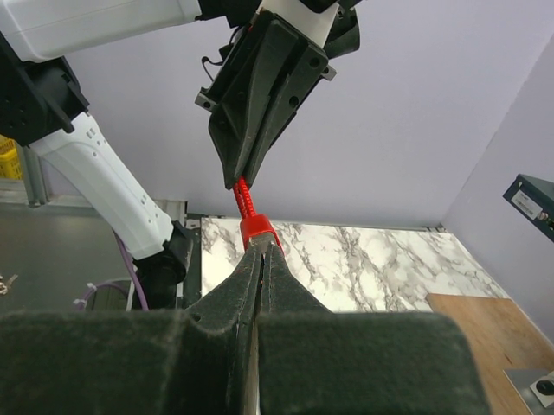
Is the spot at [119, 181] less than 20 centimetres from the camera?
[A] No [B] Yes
[A]
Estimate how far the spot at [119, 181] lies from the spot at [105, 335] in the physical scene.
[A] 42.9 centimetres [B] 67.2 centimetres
[A]
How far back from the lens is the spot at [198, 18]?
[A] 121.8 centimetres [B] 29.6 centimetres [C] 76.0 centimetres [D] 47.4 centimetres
[B]
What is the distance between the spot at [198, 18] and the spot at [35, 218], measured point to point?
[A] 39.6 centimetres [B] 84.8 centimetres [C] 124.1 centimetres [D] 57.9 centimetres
[D]
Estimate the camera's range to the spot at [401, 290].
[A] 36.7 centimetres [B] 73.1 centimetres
[B]
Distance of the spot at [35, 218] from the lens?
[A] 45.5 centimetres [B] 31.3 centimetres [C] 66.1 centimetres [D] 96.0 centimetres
[C]
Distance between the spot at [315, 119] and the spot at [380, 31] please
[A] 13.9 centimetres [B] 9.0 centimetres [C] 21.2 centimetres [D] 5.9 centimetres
[C]
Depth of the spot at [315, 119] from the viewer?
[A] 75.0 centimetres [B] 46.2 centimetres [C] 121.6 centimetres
[A]
